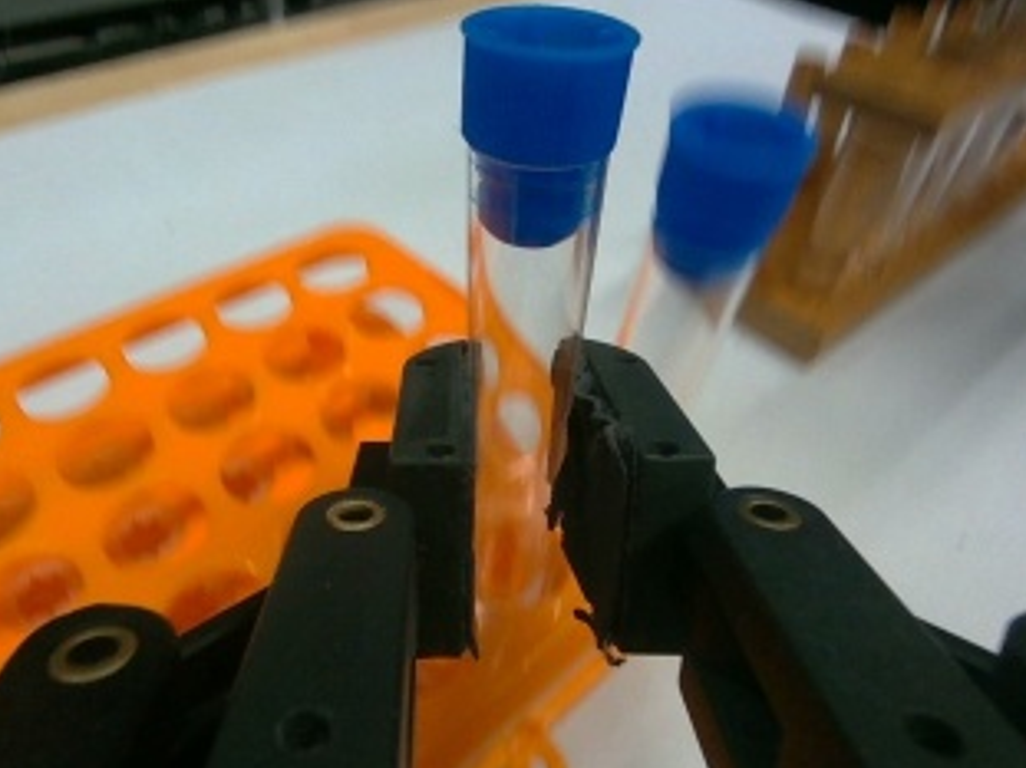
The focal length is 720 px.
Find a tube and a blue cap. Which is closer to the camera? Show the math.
Tube: pixel (545, 67), depth ~ 5.4 cm
Blue cap: pixel (740, 149), depth ~ 7.9 cm
Comparison: 5.4 < 7.9
Closer to the camera: tube
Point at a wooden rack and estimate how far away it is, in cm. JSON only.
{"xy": [948, 103], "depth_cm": 17.8}
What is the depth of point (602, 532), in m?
0.082
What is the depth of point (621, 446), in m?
0.079
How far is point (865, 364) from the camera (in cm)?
23.5
